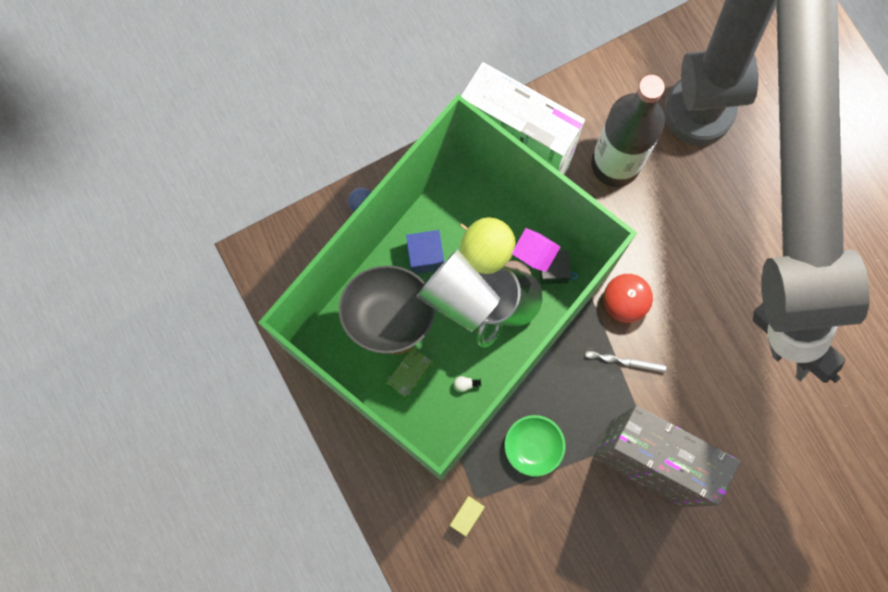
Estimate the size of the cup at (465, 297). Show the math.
Physical span ≈ 8.5 cm
Edge pixels: (436, 273), (486, 315)
Span in the image = √((486 − 436)² + (315 − 273)²) = 65 px
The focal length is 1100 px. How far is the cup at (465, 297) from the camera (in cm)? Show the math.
Depth = focal length × physical span ÷ span in the image = 1100 × 8.5 ÷ 65 = 143.8 cm
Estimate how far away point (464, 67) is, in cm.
244.6
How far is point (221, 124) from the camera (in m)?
2.42
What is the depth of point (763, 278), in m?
1.20
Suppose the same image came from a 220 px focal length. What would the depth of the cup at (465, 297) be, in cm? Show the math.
Depth = focal length × physical span ÷ span in the image = 220 × 8.5 ÷ 65 = 28.8 cm
